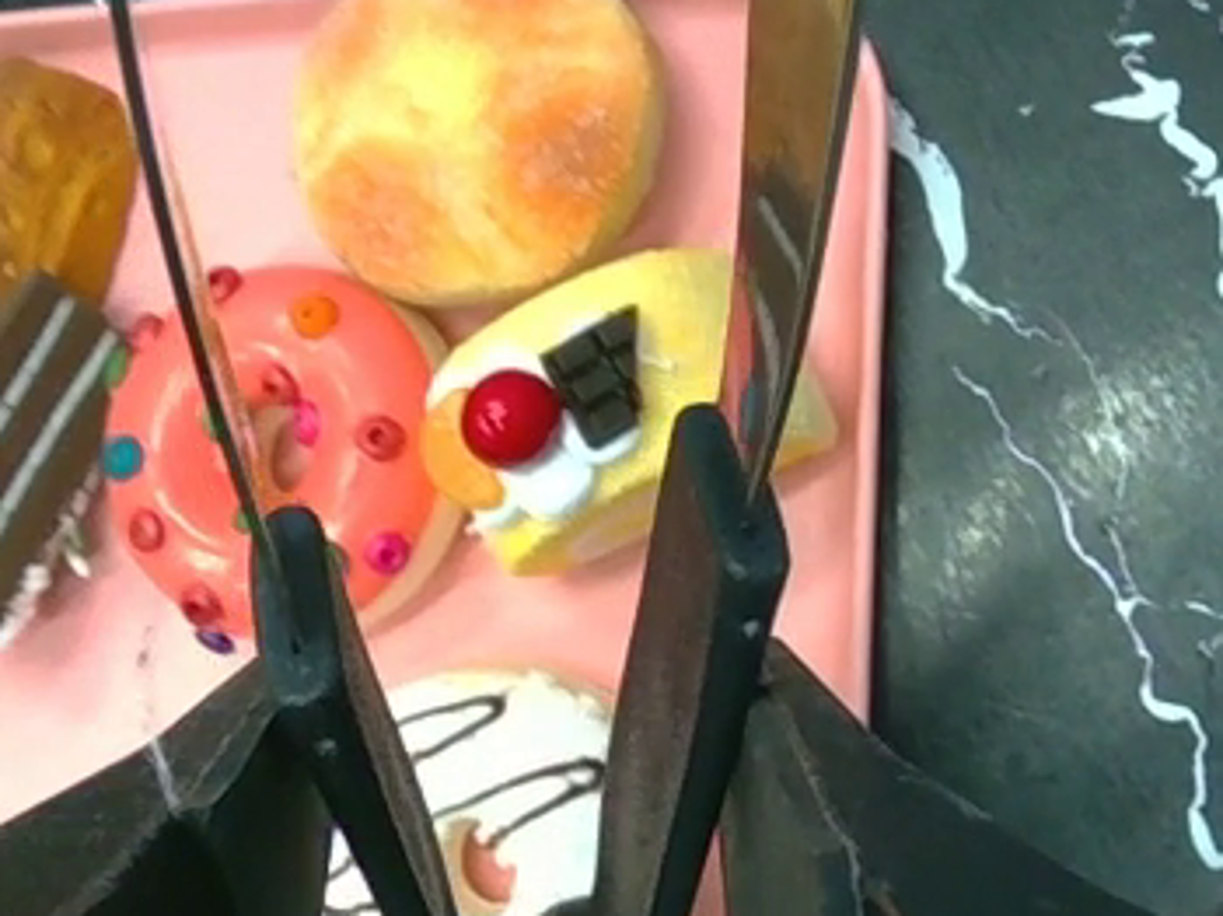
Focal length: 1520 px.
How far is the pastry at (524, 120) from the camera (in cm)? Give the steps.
Actual span ≈ 6.4 cm
Edges: (295, 120), (662, 120)
Span in the image = 662 - 295 = 367 px
Depth = focal length × actual span / span in the image = 1520 × 6.4 / 367 = 26.5 cm
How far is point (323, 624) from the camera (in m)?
0.117
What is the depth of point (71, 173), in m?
0.298
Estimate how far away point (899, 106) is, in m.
0.264
